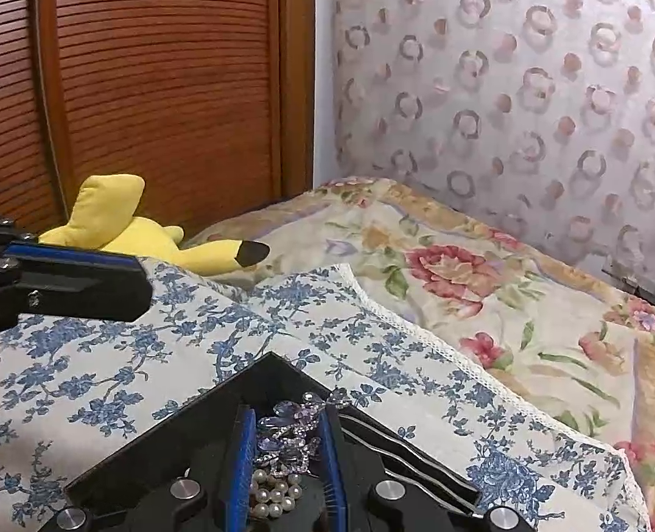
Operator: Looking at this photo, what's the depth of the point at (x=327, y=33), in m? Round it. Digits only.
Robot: 1.87
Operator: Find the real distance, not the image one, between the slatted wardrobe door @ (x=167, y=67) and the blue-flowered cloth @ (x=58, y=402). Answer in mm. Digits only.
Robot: 867
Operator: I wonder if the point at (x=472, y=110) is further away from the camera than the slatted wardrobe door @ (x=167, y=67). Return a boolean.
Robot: true
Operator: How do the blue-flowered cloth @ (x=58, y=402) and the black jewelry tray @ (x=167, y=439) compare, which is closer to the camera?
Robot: black jewelry tray
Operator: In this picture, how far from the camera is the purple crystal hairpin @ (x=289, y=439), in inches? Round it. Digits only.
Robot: 5
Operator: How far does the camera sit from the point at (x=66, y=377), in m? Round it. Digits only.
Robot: 0.23
